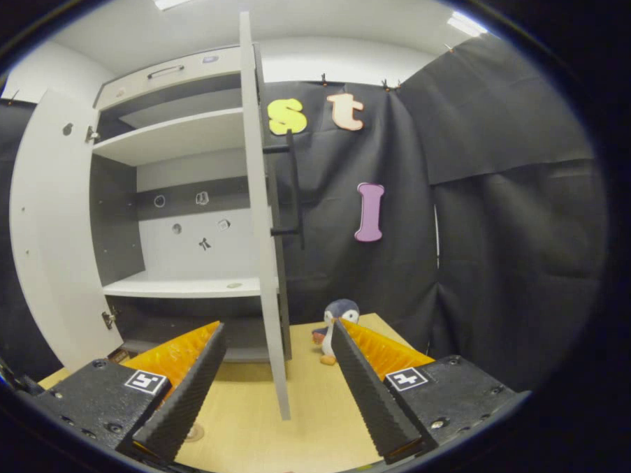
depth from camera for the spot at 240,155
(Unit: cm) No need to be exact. 70 cm
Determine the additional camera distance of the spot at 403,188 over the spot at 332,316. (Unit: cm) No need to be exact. 40 cm
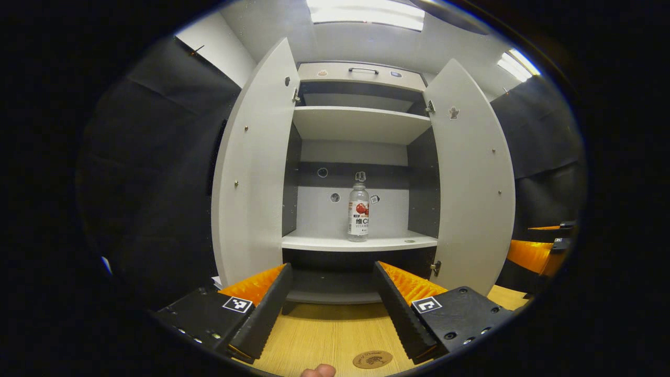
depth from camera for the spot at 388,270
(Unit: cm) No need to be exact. 13 cm
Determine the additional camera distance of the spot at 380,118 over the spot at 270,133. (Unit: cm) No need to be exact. 18 cm
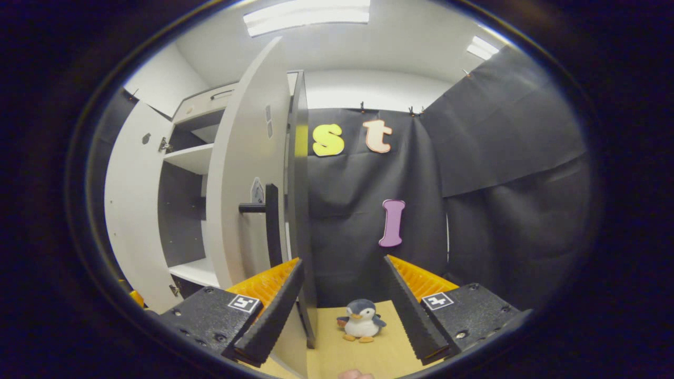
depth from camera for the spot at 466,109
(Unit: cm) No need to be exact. 56 cm
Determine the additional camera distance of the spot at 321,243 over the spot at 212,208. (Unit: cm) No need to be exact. 78 cm
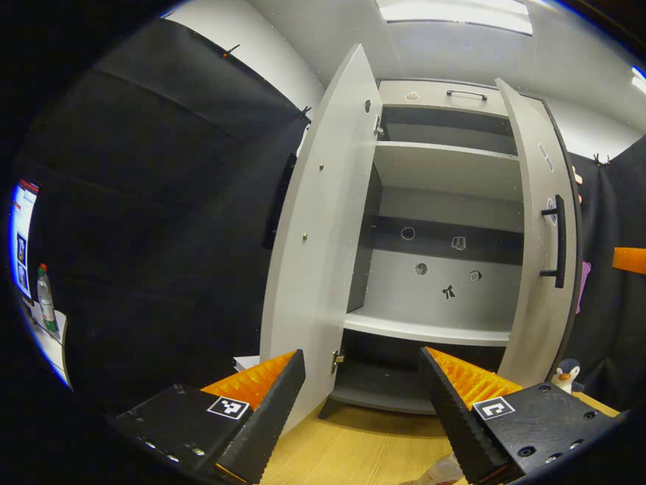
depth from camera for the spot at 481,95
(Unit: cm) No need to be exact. 41 cm
